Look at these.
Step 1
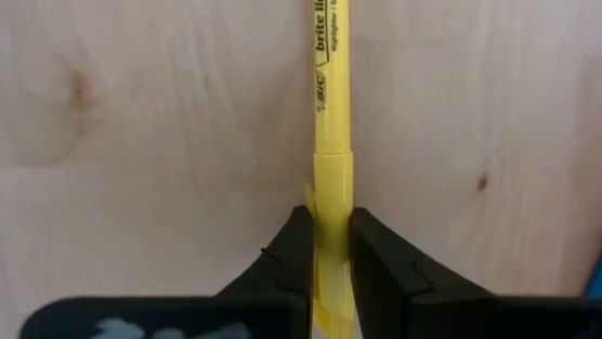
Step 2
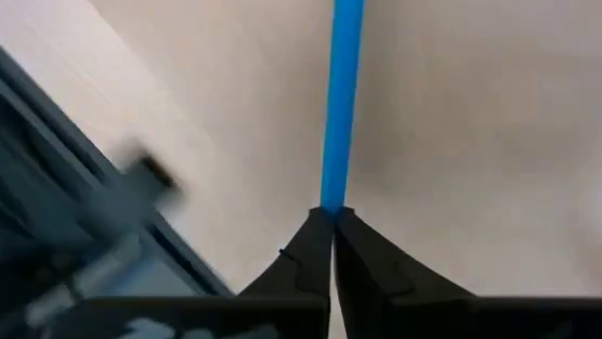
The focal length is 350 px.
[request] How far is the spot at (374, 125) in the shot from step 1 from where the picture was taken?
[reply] 11.1 centimetres.
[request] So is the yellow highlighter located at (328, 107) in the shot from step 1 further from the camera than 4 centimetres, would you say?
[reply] Yes.
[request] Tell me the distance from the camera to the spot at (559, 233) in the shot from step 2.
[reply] 11.3 centimetres.
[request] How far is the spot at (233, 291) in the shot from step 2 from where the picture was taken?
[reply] 16.6 centimetres.
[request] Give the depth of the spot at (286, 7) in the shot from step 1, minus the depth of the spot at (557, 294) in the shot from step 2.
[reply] -2.1 centimetres.
